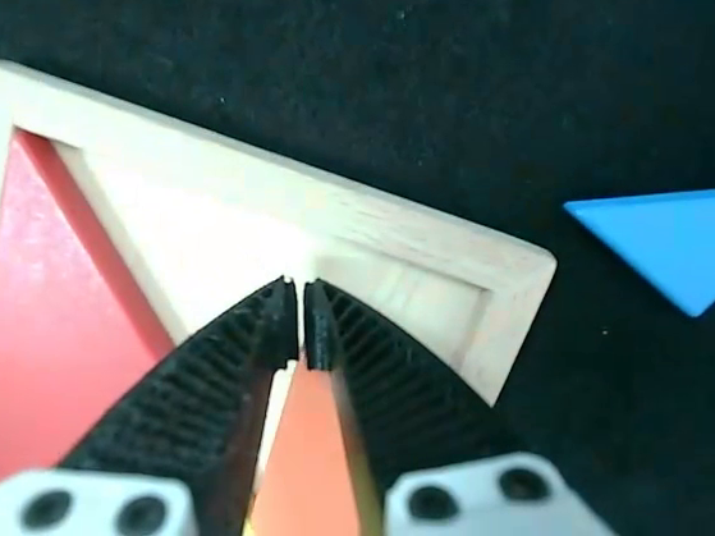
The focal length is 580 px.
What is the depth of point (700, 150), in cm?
11.7
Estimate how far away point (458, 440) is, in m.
0.087
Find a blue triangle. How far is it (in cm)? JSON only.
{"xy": [673, 242], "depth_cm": 11.5}
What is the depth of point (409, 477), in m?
0.078
